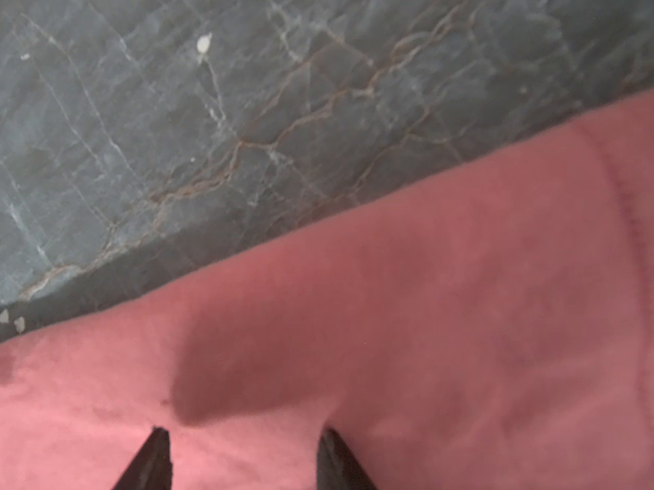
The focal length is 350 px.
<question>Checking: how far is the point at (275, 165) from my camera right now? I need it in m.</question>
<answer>The depth is 0.090 metres.</answer>
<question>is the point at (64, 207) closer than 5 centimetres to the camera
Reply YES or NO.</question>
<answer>NO</answer>
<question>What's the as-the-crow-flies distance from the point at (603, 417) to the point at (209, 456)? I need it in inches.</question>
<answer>It's about 3.7 inches.</answer>
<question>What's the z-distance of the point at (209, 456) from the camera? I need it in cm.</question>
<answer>It's roughly 9.7 centimetres from the lens.</answer>
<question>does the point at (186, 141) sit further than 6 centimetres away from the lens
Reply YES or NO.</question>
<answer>YES</answer>
